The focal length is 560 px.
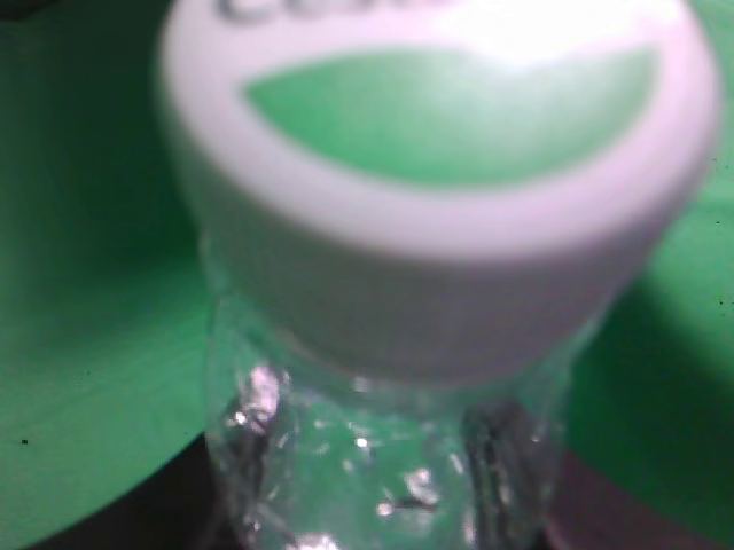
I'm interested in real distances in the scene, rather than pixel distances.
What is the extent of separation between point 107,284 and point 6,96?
8.54 inches

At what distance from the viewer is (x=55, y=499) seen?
33.0 cm

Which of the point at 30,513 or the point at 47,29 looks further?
the point at 47,29

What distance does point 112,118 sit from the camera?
1.556 feet

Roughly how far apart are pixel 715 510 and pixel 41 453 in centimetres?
39.7

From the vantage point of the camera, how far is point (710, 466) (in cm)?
33.9

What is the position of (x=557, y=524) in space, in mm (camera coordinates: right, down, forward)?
(22, 31, 65)

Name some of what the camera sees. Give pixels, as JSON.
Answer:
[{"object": "broad white cap", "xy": [436, 195]}]

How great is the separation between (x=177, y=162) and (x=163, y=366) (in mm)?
176

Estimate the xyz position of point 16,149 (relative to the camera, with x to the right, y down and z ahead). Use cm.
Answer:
(-28.1, -8.6, 45.7)

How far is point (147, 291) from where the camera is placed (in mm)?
396

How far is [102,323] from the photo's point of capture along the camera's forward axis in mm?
384

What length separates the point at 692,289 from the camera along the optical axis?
1.302ft

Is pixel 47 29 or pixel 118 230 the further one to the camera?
pixel 47 29

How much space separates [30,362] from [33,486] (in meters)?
0.08

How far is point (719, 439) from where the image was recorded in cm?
34.6

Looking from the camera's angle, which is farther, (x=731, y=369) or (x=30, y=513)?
(x=731, y=369)

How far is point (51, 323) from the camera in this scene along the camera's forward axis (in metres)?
0.38
